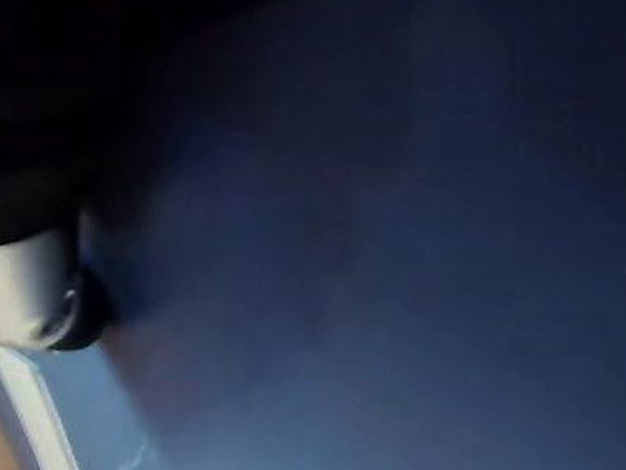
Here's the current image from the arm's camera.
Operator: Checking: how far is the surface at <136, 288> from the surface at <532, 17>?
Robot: 3.0 inches
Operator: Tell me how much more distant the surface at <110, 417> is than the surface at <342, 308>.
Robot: 2.3 inches
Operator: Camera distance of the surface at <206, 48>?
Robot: 2.4 inches
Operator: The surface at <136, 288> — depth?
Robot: 3.7 inches
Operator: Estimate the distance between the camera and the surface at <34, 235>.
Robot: 3.2 inches
